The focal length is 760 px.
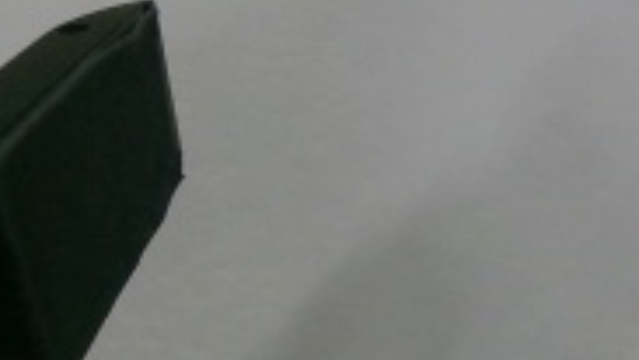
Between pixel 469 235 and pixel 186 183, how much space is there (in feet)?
0.19

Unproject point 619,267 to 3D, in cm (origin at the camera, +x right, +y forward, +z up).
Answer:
(5.8, 14.2, -1.7)

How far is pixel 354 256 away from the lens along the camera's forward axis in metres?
0.15

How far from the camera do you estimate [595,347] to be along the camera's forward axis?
0.448ft

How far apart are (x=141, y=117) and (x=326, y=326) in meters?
0.07

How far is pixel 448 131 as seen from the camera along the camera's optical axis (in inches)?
6.23

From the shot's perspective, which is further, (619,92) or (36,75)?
(619,92)

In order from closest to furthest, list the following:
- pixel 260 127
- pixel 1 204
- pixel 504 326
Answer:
1. pixel 1 204
2. pixel 504 326
3. pixel 260 127

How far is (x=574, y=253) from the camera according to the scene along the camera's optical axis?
0.14m

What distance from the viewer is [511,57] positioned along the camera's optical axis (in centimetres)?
16.3

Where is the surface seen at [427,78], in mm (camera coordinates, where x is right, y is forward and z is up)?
(24, 164, 22)

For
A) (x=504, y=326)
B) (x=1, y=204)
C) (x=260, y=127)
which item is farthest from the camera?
(x=260, y=127)

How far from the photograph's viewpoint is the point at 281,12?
0.18 metres

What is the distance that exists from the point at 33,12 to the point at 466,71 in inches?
4.03

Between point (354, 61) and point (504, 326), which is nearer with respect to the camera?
point (504, 326)

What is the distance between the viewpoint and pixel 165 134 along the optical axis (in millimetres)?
103

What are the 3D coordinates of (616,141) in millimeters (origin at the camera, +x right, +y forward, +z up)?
(62, 152, 8)

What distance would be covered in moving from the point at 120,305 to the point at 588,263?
0.09m

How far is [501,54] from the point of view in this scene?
0.538ft

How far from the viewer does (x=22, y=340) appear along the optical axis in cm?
7.8

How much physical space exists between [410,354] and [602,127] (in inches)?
2.43

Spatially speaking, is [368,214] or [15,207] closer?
[15,207]

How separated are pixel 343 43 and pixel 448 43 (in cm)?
2.4
